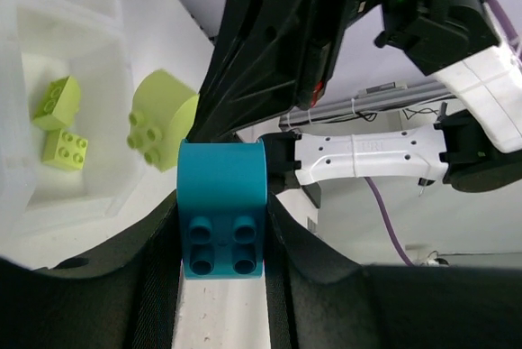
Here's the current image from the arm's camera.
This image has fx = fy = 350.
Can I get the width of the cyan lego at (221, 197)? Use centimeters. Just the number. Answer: 3.0
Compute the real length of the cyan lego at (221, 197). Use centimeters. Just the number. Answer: 5.0
